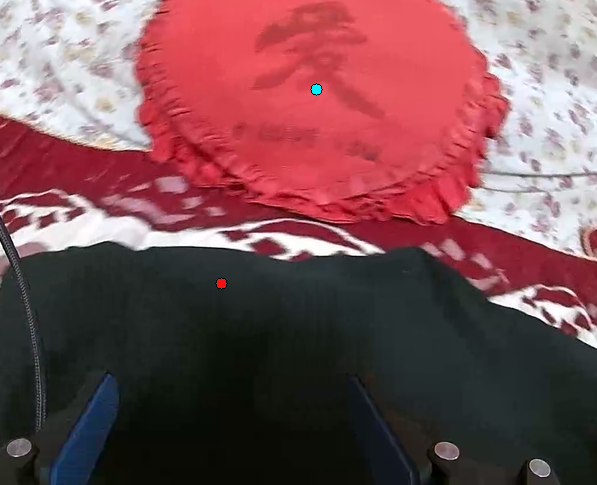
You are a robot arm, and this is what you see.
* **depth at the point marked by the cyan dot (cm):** 31
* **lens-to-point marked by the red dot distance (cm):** 18
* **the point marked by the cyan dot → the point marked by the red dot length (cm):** 21
